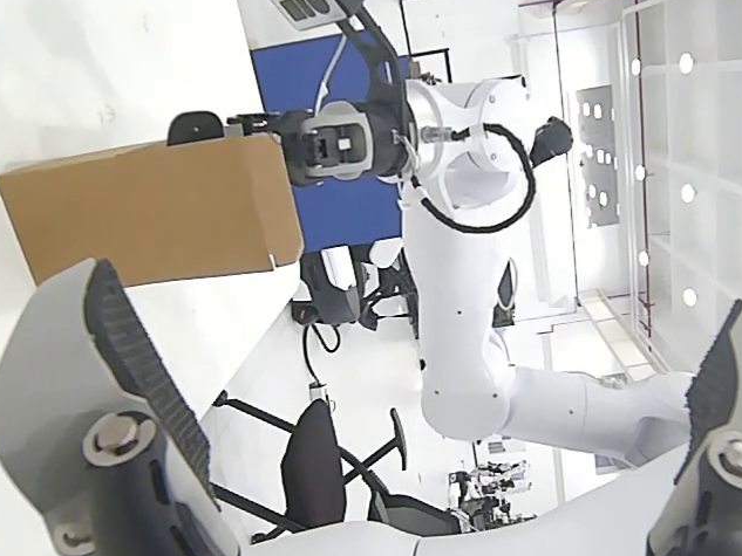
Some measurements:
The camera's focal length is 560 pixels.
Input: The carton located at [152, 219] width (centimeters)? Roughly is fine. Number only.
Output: 9
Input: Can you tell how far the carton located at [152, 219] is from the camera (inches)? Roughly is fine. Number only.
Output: 13
